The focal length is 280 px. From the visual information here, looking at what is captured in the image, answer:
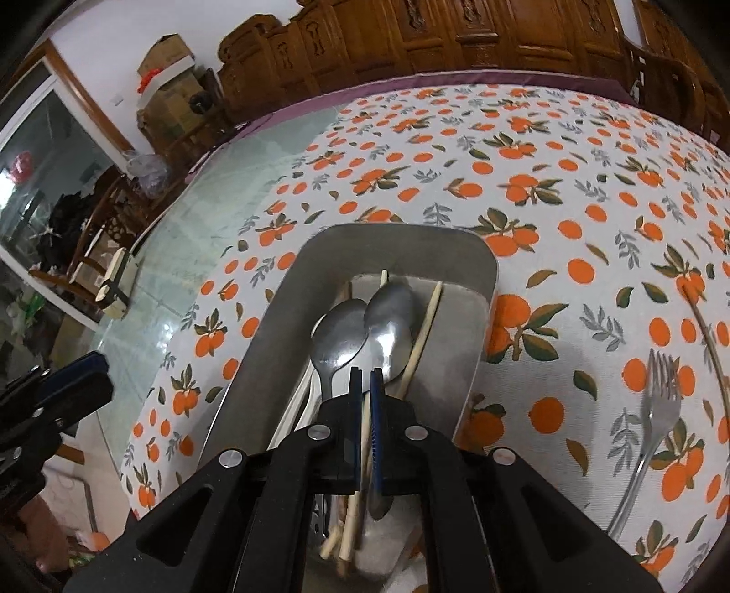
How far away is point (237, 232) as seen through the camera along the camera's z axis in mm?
347

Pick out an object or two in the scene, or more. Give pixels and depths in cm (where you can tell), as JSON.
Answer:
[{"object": "chopstick", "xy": [365, 436]}, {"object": "fork", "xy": [657, 410]}, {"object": "steel tray", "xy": [402, 232], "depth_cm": 16.2}]

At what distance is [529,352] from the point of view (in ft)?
0.476

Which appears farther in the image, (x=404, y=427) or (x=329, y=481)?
(x=404, y=427)

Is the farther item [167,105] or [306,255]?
[167,105]

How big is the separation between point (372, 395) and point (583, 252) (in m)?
0.182

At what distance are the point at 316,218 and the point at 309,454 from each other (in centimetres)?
25.8

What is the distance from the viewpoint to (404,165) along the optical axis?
0.281 m

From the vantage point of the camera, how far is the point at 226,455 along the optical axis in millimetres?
63

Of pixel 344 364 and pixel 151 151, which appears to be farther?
pixel 151 151

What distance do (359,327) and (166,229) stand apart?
65.3 centimetres

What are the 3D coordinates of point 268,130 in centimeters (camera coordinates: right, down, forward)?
(-25.4, -47.6, 61.5)

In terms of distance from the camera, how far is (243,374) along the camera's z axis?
0.152 meters

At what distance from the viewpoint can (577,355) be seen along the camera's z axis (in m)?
0.130

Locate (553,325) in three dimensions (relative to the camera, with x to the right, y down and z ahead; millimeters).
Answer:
(118, 11, 145)

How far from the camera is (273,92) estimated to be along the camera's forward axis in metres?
1.160

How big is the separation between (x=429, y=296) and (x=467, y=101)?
363 millimetres

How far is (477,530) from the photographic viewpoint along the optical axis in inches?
1.65
